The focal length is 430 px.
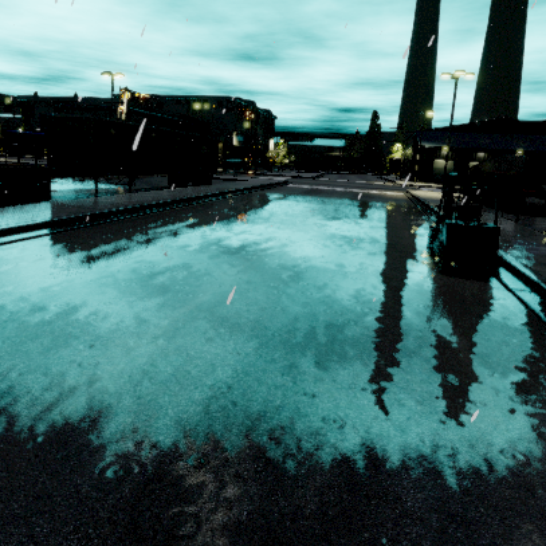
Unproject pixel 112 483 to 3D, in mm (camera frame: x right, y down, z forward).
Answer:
(-1122, 1426, 3092)

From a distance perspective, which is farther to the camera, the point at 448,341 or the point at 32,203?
the point at 32,203

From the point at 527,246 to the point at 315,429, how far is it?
11678mm

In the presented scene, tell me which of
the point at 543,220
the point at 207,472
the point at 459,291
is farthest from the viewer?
the point at 543,220

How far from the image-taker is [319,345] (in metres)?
5.64

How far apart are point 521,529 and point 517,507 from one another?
200 mm

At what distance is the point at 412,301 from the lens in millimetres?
7800

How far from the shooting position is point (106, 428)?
363 centimetres

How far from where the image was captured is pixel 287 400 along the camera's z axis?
4.34 m

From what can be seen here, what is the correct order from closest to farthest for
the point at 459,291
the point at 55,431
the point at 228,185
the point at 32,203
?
the point at 55,431, the point at 459,291, the point at 32,203, the point at 228,185

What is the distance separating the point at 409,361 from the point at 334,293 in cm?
257

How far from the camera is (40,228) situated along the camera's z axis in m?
10.7

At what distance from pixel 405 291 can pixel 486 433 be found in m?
4.34

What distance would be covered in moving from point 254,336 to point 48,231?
7.71 m

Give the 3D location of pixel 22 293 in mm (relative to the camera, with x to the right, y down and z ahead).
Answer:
(-3882, 296, 6424)

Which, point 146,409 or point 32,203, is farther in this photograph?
point 32,203

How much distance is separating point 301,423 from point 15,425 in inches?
93.8

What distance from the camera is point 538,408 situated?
470 centimetres

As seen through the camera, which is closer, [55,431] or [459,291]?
[55,431]

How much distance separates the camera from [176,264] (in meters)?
8.80

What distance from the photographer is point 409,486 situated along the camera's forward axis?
135 inches

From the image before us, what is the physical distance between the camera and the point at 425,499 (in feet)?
10.9

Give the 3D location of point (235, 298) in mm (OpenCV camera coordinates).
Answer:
(-639, 380, 7089)
